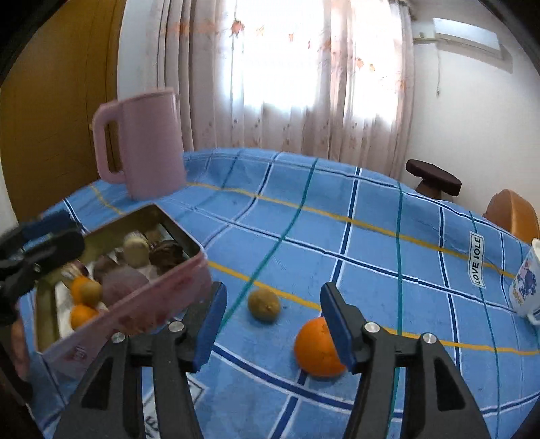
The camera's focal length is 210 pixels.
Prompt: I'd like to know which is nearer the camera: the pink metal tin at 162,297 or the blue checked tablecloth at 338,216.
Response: pink metal tin

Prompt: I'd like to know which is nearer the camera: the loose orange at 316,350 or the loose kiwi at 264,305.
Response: loose orange

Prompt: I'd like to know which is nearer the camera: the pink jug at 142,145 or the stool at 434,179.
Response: pink jug

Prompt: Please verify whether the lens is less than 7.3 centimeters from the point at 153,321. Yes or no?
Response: no

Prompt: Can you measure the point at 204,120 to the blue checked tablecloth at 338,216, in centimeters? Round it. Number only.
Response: 89

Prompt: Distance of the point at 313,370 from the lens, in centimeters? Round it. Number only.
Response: 12

